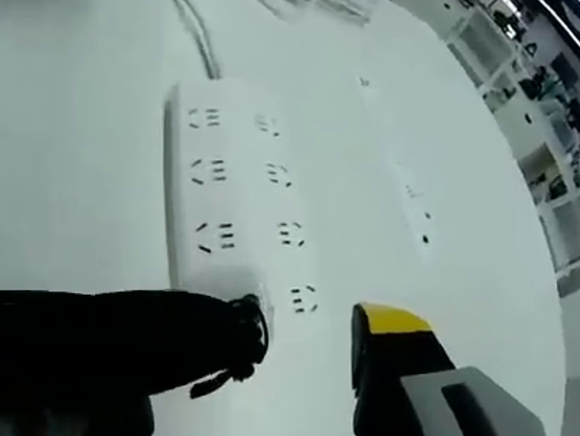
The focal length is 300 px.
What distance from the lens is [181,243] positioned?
18.0 centimetres

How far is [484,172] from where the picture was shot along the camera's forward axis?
50.8cm

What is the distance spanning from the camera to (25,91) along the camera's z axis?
165 millimetres

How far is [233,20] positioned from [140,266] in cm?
31.5

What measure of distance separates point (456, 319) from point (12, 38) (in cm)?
57.8

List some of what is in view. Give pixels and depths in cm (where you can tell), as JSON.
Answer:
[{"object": "strip", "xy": [235, 191], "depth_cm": 19.7}, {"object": "black coil", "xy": [98, 342]}]

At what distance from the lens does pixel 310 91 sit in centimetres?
33.2

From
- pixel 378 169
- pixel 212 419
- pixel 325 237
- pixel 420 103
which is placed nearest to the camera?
pixel 212 419

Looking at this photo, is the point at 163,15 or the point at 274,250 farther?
the point at 163,15

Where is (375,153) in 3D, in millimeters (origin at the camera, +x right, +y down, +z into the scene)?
(102, -73, 343)

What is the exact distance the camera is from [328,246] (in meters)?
0.26

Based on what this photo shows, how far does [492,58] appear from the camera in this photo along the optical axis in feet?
5.04

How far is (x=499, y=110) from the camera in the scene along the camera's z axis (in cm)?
166.2

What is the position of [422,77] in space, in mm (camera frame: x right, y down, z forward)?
(277, -273, 531)

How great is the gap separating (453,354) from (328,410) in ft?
0.59

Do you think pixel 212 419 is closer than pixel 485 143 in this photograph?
Yes

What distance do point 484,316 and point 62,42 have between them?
59.6 centimetres

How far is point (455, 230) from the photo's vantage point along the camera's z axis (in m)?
0.37
